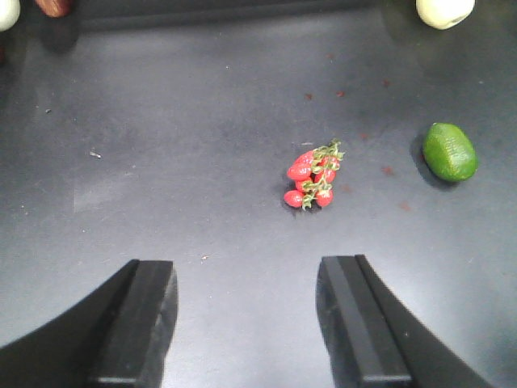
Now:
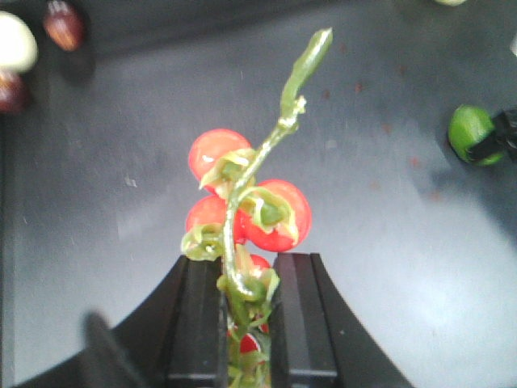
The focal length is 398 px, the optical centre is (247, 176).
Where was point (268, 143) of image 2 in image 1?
moved
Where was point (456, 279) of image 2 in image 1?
[417, 289]
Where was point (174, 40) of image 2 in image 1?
[163, 24]
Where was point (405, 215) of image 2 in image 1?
[373, 221]
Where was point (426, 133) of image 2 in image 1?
[402, 145]
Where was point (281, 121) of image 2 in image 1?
moved
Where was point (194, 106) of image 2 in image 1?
[174, 89]
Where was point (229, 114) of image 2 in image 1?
[209, 101]
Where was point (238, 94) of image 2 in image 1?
[221, 84]
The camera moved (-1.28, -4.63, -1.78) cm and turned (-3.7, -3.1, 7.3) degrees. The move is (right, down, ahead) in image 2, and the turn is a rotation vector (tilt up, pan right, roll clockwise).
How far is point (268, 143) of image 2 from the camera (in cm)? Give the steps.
In image 1: it moved, so can't triangulate
Estimated depth ≈ 11.3 cm
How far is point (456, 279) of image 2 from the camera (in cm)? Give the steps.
In image 1: (417, 289)
Lens distortion: small
Corrected for the turn = (417, 289) rotated by (3.7, 3.1, -7.3) degrees = (452, 240)
Disparity in y = 240 - 279 = -39 px
Pixels from centre = 240 - 176 = 64 px
Depth = (focal length · move down - pixels from centre · move ahead) / disparity = (398 · (-4.63) - 64 · (-1.78)) / (-39) = (-1842.74 - (-113.92)) / (-39) = -1728.82 / (-39) = 44.3 cm
